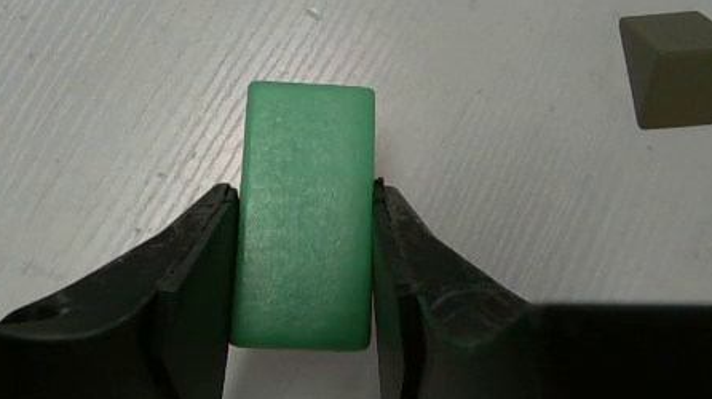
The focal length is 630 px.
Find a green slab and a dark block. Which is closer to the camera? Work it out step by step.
Green slab: at (302, 284), depth ≈ 13.4 cm
Dark block: at (682, 59), depth ≈ 19.4 cm
Comparison: 13.4 < 19.4
Closer to the camera: green slab
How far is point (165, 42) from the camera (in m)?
0.209
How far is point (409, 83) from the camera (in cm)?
20.9
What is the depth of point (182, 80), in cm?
20.7
